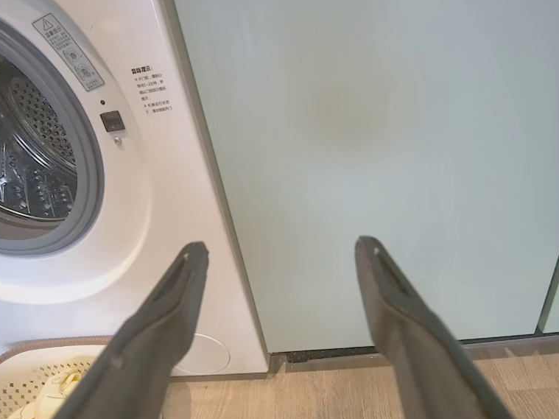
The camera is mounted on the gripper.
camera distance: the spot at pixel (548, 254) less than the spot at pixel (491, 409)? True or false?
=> false
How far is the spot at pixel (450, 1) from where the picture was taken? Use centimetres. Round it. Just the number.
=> 30
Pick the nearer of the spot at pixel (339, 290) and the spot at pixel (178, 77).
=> spot at pixel (178, 77)
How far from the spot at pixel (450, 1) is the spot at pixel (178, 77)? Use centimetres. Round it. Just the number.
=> 26
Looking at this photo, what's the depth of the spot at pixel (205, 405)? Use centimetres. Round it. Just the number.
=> 60
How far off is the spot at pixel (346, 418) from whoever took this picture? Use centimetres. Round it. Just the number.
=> 54
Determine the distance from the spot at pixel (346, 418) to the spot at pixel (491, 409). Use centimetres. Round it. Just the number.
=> 57
